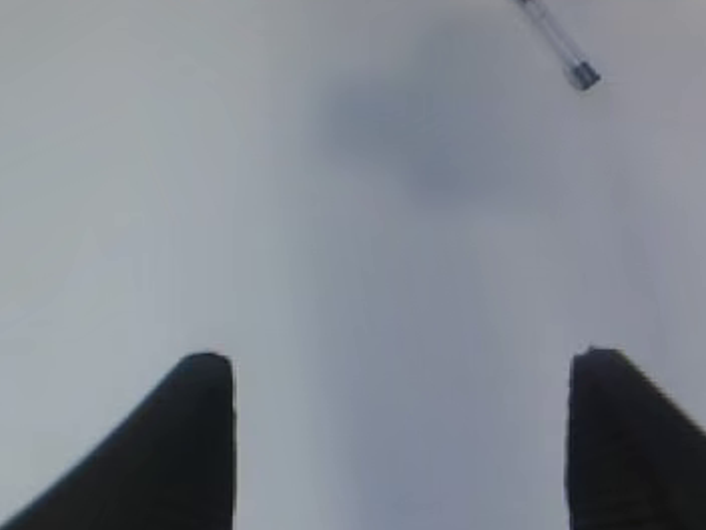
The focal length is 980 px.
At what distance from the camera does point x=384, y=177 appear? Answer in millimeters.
Roughly 344 mm.
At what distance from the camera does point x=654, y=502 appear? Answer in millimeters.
Roughly 89 mm.
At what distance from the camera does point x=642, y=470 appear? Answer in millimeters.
Roughly 92 mm.
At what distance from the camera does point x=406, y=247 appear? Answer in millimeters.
Roughly 343 mm.
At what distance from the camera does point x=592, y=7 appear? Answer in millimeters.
Roughly 363 mm.
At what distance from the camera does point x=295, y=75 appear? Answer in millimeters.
Roughly 343 mm.
